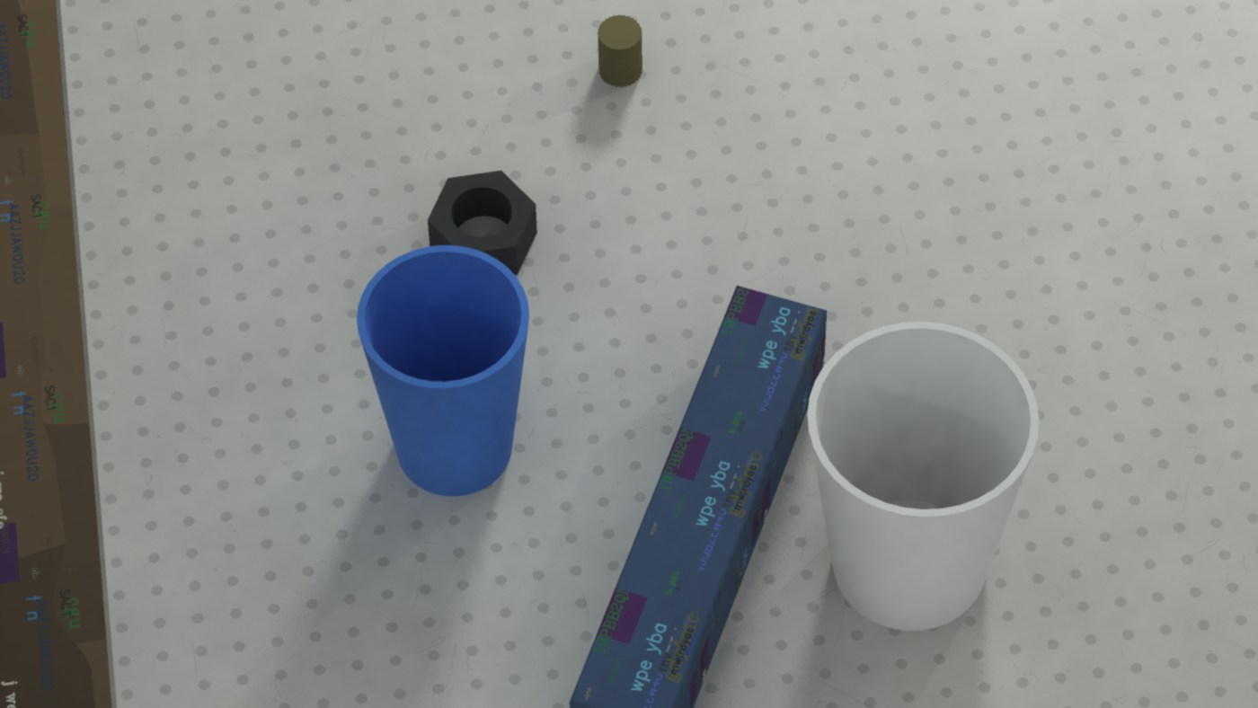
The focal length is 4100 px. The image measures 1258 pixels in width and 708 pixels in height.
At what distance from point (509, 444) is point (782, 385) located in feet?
0.359

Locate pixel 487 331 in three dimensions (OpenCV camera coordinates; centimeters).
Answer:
(-5.5, -0.9, 158.9)

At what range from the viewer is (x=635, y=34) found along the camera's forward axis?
5.583 feet

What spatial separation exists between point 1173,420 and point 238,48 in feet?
1.396

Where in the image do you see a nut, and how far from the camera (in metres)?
[485, 202], 1.675 metres

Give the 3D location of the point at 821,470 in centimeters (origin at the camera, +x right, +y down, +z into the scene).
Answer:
(7.0, 4.3, 149.9)

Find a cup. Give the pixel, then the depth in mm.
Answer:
[918, 452], 1578 mm

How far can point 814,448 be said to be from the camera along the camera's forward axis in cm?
149.5

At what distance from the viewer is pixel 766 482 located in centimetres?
157.6

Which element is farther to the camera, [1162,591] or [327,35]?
[327,35]

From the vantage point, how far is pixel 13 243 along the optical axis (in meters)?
2.833

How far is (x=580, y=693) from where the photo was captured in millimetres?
1513

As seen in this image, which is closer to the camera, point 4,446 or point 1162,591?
point 1162,591

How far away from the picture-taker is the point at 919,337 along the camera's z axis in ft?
5.010

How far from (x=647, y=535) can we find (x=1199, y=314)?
25.9 centimetres

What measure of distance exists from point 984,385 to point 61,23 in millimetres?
454

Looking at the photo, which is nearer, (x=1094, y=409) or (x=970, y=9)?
(x=1094, y=409)

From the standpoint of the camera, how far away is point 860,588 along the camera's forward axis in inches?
61.24

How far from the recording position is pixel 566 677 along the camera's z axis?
156.4 cm
